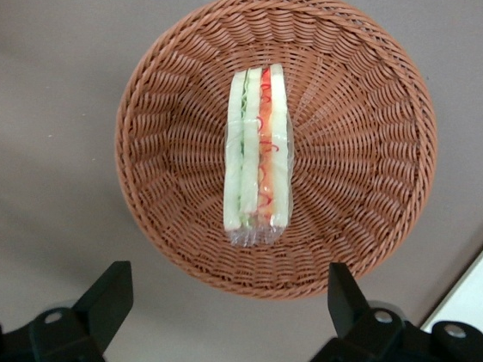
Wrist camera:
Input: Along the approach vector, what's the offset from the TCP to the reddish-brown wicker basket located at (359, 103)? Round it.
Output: 18 centimetres
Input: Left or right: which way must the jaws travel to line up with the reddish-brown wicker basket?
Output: right
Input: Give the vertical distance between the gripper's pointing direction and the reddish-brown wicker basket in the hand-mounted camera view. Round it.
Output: up by 8 centimetres
